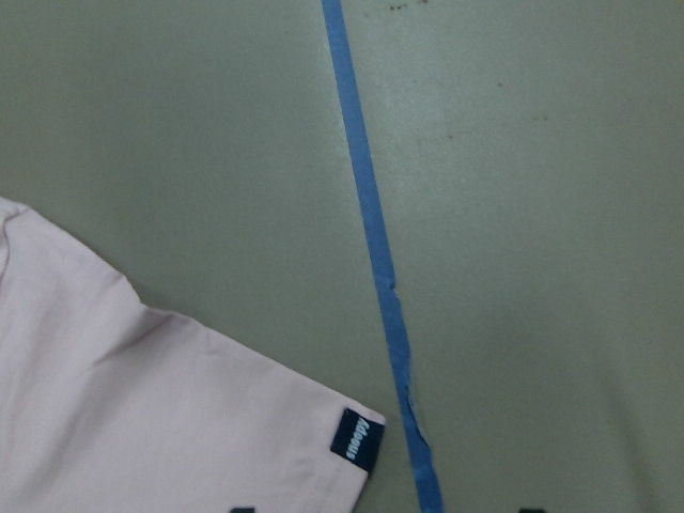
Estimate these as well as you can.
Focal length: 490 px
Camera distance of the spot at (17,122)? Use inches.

roughly 10.7 in

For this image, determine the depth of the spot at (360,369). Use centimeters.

roughly 22.5 cm

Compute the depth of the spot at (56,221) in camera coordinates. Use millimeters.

roughly 256 mm

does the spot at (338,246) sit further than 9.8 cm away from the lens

yep

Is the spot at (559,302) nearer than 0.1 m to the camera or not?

nope

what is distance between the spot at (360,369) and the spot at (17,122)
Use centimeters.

roughly 23.0 cm

